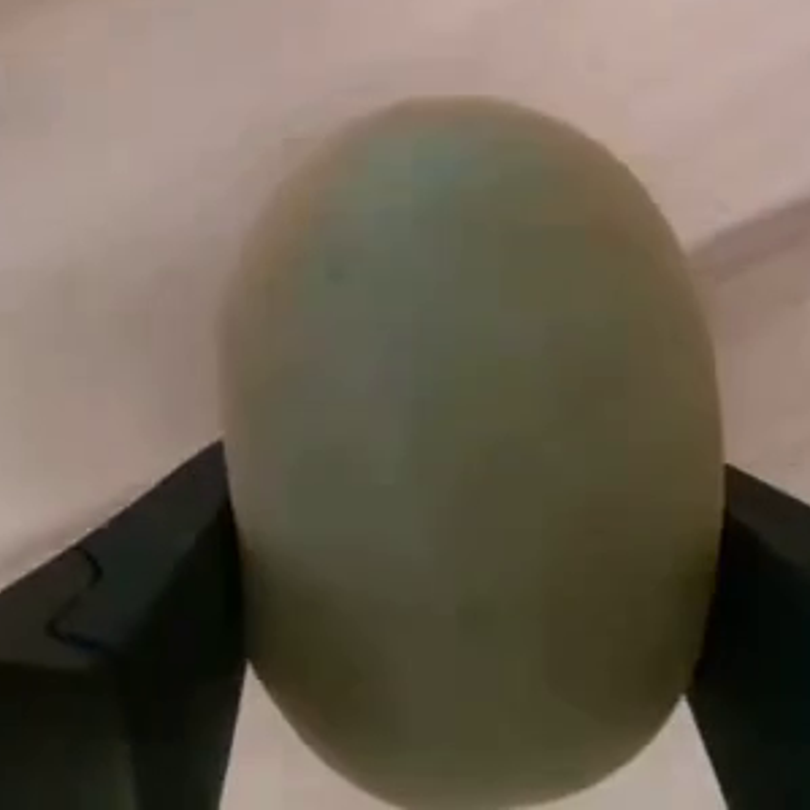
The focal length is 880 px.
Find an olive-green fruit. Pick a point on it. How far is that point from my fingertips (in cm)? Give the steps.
Where the fingertips would meet: pixel (457, 485), depth ≈ 11.0 cm
Olive-green fruit: pixel (467, 432), depth ≈ 7.3 cm
Ahead = object depth - fingertip depth = 7.3 - 11.0 = -3.7 cm
Right of the fingertips ≈ -0.3 cm
Down from the fingertips ≈ -1.1 cm
Distance = √(ahead² + right² + down²) = √((-3.7)² + (-0.3)² + (-1.1)²) = 3.9 cm
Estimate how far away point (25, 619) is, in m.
0.062
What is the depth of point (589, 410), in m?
0.074
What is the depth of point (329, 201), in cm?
7.9
